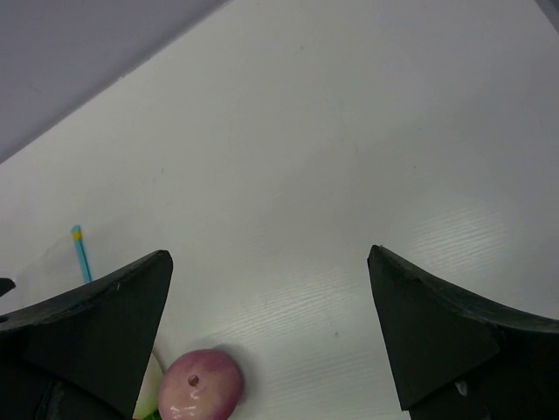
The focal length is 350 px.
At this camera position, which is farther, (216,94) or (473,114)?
(216,94)

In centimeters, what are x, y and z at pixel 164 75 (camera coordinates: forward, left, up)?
(50.8, 17.3, 20.2)

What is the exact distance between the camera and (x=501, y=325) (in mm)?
66

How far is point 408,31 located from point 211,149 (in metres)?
0.264

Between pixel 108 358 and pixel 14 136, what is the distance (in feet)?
2.246

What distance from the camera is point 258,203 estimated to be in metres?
0.398

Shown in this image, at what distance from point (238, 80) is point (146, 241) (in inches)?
9.55

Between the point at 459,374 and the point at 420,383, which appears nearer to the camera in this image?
the point at 459,374

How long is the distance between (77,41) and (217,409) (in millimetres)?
506

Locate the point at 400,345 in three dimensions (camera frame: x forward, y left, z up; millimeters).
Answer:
(112, -39, -43)

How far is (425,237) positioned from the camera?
31.8 cm

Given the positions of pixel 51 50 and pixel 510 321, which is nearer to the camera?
pixel 510 321

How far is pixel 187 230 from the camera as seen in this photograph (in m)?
0.432

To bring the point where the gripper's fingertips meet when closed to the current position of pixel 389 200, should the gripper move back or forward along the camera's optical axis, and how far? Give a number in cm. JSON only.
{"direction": "forward", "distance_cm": 18.9}

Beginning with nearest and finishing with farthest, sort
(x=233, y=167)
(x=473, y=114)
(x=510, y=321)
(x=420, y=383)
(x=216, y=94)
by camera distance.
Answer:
1. (x=510, y=321)
2. (x=420, y=383)
3. (x=473, y=114)
4. (x=233, y=167)
5. (x=216, y=94)

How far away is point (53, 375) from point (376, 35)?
0.415 meters

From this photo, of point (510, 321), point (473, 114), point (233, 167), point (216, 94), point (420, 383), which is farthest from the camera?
point (216, 94)

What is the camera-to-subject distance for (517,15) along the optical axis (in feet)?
1.069

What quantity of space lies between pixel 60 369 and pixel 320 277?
0.291 meters

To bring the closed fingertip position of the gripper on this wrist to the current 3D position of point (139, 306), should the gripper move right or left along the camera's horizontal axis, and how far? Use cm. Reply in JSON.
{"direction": "left", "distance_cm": 4.3}

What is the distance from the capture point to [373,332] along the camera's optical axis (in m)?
0.320

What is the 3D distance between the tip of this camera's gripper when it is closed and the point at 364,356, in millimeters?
220

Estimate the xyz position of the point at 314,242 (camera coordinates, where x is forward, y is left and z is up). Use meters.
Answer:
(0.361, -0.034, -0.032)

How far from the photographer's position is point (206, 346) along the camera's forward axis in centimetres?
38.8

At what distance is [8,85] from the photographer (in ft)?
1.673

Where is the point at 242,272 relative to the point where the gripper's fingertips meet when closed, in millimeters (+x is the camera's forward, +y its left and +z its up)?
(240, 38, -48)

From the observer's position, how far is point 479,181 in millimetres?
309
